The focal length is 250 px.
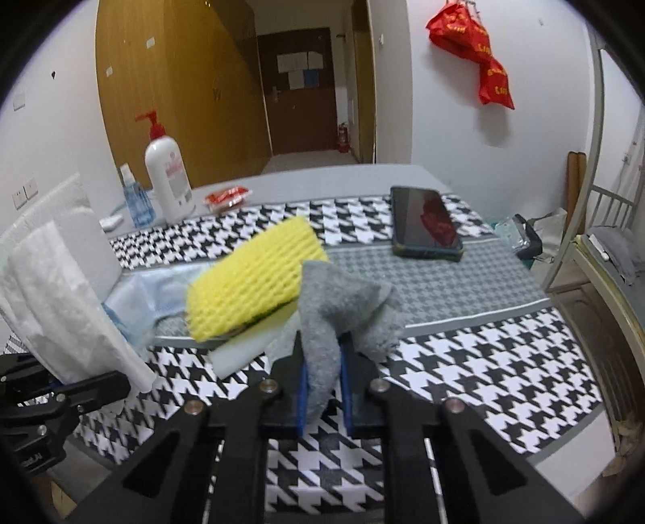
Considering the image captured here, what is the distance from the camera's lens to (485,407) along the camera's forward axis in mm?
120

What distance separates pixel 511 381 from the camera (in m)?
0.128

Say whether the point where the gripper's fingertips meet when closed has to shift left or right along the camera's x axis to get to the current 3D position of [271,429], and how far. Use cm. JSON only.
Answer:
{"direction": "left", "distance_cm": 1.6}

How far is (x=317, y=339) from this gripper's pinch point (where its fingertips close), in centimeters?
4.2

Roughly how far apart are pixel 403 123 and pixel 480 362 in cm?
137.0

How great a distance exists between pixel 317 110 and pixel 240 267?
3.766m

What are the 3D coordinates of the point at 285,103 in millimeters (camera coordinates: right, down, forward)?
(-548, -2511, 2968)

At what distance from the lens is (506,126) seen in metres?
0.929

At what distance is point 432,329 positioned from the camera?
0.175 meters

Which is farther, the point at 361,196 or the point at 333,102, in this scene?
the point at 333,102

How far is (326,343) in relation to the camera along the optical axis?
0.090 metres

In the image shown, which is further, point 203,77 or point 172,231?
point 203,77

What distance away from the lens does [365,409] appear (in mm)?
69

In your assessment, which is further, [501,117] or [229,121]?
[229,121]

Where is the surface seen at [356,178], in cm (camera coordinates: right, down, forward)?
(5.9, -17.0, 41.5)

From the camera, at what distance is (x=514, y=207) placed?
126.8 cm

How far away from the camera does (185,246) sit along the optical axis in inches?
11.74

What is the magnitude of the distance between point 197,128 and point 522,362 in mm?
1837

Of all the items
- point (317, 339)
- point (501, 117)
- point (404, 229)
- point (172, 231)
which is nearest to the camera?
point (317, 339)

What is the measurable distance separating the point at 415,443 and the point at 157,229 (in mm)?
460

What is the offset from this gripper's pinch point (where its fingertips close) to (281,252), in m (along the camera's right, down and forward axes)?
(-0.031, -0.053, 0.047)

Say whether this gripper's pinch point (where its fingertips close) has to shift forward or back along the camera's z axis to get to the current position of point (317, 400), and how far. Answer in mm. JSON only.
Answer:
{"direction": "back", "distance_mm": 29}

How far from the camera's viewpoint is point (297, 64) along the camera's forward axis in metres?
2.553

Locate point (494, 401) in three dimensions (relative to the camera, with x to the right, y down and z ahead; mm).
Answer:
(116, 86, 121)

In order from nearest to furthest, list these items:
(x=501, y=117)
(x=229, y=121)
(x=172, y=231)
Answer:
(x=172, y=231) < (x=501, y=117) < (x=229, y=121)

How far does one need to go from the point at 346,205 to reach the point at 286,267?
199 millimetres

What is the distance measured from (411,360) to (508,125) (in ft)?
5.143
